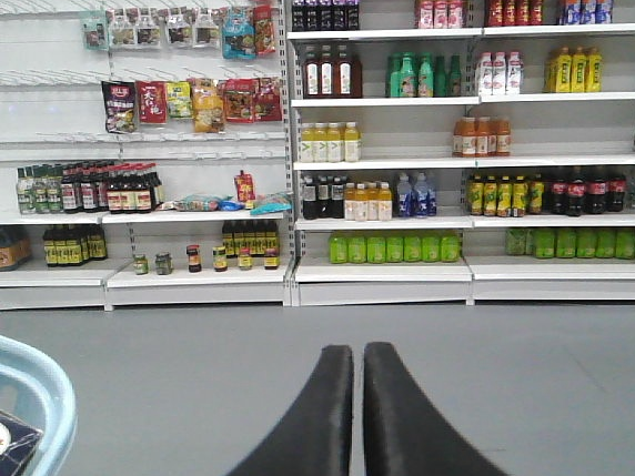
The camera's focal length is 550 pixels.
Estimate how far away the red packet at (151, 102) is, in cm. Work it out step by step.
Physical size ≈ 20.9 cm
Edge pixels: (150, 81), (153, 123)
Size in pixels = √((153 − 150)² + (123 − 81)²) = 42 px
Depth = focal length × physical size ÷ size in pixels = 550 × 20.9 ÷ 42 = 273.7 cm
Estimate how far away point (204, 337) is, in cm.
241.6
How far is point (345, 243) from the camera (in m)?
2.84
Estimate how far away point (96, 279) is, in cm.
274.0
